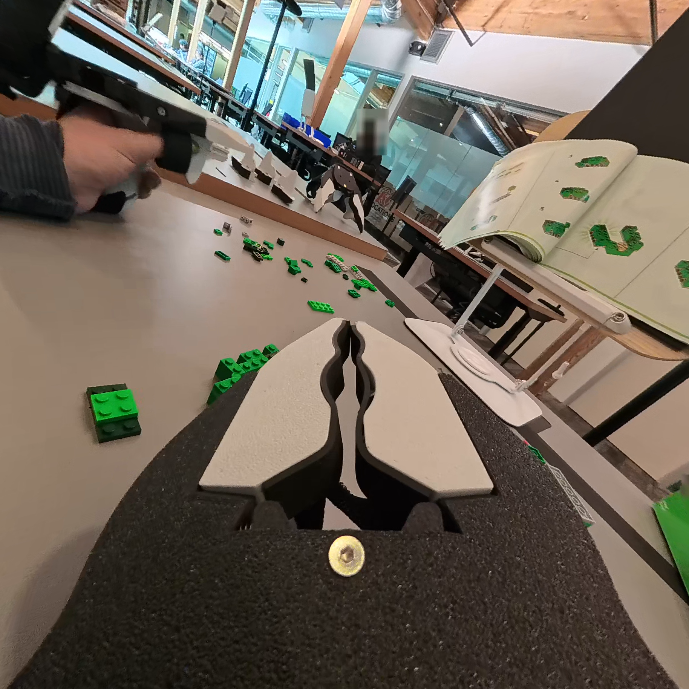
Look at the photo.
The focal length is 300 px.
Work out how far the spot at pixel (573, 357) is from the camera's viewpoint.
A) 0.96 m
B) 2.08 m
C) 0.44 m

B

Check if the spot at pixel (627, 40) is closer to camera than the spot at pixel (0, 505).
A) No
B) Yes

A

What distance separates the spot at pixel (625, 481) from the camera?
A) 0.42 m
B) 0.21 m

A

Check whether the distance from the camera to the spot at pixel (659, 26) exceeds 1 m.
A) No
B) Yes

B

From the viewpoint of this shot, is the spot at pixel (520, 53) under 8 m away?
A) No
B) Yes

B

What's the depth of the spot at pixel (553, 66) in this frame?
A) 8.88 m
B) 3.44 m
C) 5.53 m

B

